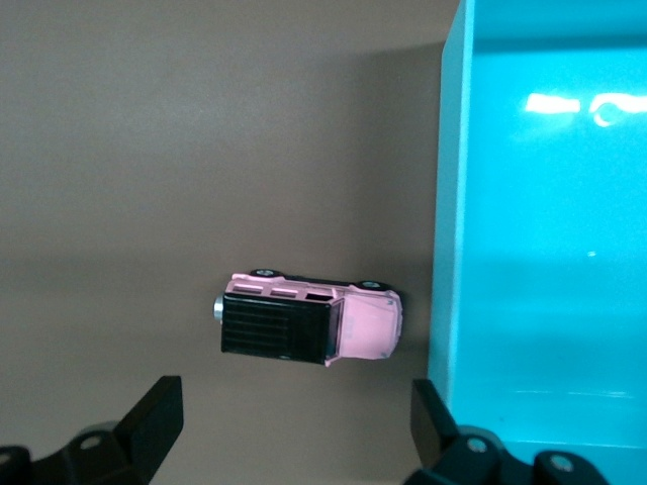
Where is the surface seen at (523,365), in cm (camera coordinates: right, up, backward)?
(15.1, -9.3, -29.7)

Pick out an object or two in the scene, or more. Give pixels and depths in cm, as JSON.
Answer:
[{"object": "turquoise bin", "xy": [536, 254], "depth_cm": 28.2}, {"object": "pink jeep toy", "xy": [308, 325], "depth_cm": 25.3}]

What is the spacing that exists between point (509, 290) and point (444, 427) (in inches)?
7.94

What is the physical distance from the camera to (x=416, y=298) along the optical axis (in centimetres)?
29.6

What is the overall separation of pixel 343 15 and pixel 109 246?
0.803ft

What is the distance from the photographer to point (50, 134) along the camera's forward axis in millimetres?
296

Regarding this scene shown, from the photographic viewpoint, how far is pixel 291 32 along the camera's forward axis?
0.27 metres

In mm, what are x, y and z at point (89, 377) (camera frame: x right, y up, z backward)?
(-199, -112, -327)

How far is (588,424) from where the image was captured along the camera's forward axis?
0.982 ft

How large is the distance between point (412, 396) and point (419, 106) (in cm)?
20.2

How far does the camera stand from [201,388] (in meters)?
0.32

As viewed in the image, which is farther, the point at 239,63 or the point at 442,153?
the point at 239,63

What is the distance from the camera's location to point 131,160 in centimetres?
29.4

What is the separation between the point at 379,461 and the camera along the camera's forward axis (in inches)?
12.54

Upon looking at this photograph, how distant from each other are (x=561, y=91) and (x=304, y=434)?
0.32 metres

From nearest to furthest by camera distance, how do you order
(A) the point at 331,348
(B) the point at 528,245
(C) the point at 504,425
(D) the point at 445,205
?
(D) the point at 445,205, (A) the point at 331,348, (B) the point at 528,245, (C) the point at 504,425

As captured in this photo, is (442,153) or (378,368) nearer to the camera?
(442,153)

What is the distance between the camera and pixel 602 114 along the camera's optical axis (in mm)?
264
